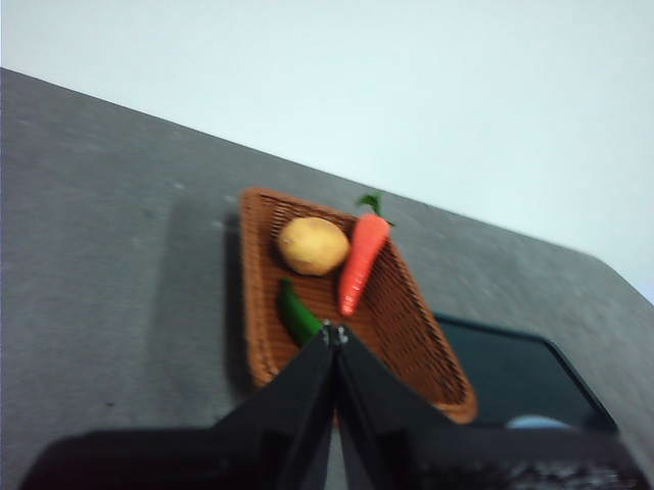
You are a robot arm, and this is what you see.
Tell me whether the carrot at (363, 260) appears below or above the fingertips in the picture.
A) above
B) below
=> A) above
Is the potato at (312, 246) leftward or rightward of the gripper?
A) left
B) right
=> A) left
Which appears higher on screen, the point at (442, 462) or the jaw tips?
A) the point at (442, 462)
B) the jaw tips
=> B) the jaw tips
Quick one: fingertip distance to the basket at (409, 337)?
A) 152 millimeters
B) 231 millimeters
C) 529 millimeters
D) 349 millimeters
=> D) 349 millimeters
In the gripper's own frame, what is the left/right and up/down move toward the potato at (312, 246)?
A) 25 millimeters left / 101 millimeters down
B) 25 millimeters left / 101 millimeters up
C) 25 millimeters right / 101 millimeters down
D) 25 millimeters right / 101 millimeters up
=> A) 25 millimeters left / 101 millimeters down
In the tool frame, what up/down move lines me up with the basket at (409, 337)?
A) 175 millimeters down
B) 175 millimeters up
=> A) 175 millimeters down
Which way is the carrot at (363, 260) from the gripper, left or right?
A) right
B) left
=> A) right
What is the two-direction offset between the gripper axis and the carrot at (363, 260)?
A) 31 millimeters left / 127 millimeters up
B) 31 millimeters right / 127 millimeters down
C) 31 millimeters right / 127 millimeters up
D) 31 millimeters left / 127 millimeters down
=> B) 31 millimeters right / 127 millimeters down
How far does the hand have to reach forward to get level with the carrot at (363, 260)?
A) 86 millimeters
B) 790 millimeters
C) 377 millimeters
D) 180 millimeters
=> C) 377 millimeters
